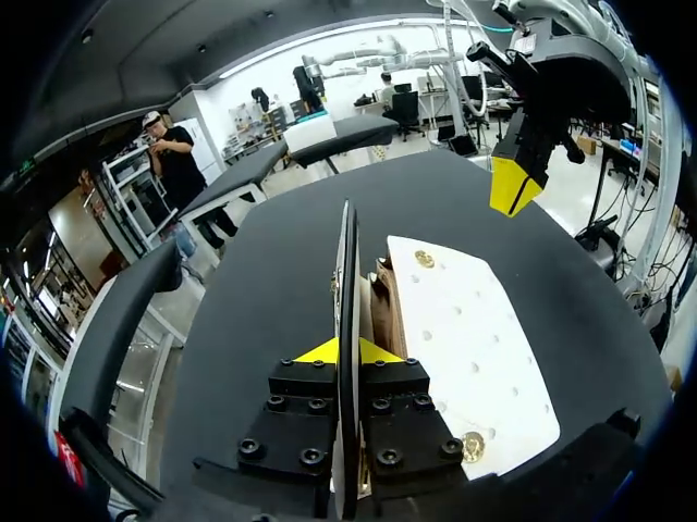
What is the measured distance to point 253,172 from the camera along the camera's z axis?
134.5 centimetres

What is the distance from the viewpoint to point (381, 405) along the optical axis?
67 millimetres

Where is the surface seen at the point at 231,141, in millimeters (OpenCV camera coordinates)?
(-2847, -2846, 4583)

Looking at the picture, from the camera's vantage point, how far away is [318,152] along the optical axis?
1.346 m

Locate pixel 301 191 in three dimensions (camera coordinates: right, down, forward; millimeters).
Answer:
(-148, -210, 697)

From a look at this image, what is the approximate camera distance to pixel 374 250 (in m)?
0.372

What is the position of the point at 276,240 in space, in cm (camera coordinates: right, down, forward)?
(-16.2, -4.0, 50.0)

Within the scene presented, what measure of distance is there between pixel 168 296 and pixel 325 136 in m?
2.451

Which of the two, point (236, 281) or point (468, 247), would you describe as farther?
point (236, 281)

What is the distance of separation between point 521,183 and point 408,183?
0.417m

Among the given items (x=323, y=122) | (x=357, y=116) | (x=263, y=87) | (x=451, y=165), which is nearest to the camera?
(x=451, y=165)

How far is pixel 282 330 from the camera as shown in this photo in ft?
0.986

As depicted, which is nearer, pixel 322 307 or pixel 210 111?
pixel 322 307

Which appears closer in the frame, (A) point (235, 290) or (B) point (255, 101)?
(A) point (235, 290)

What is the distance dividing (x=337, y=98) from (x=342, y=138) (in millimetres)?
3987

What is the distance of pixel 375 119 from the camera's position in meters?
1.620

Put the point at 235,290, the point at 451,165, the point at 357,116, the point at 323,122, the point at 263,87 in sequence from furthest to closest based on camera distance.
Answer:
the point at 263,87, the point at 357,116, the point at 323,122, the point at 451,165, the point at 235,290

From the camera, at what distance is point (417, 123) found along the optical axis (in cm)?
384.4

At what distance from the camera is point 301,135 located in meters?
1.341

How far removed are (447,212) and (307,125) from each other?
1.327 m

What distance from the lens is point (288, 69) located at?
378.9 cm

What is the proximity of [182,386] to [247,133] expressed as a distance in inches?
228.38

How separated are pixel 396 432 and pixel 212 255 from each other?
1.946 m
